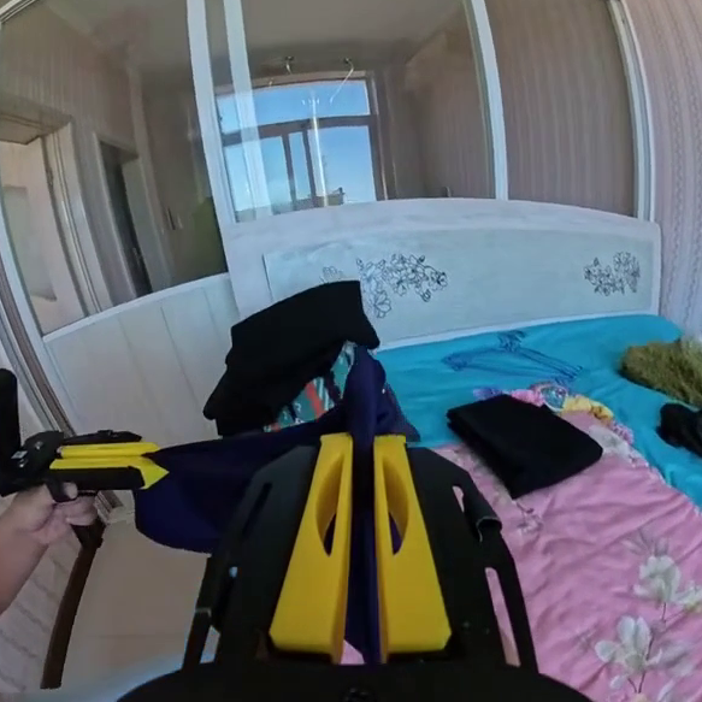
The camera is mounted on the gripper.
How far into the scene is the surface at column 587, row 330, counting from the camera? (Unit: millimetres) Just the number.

1223

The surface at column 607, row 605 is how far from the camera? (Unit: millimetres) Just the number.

323

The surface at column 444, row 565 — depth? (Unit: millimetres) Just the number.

62

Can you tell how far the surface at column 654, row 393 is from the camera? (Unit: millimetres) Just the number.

817

